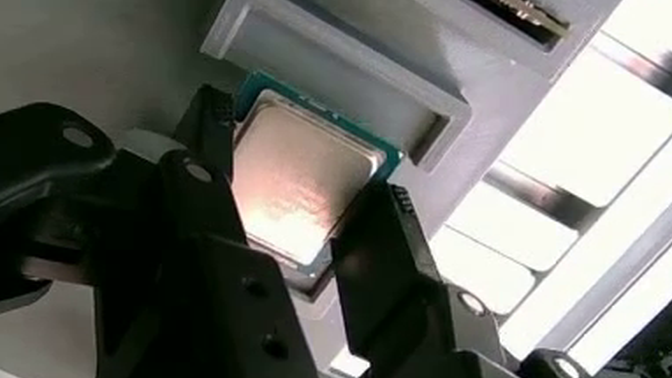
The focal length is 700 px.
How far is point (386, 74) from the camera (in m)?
0.145
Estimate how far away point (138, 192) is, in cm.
11.1
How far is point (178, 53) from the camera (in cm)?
15.5
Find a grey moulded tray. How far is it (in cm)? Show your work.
Position in the image: (268, 32)
Edge pixels: (219, 9), (458, 136)
Apparent size = sqrt((458 - 219)^2 + (136 - 9)^2) = 271 px
True size ≈ 5.8 cm
Distance from the camera = focal length * true size / apparent size = 700 * 5.8 / 271 = 15.0 cm
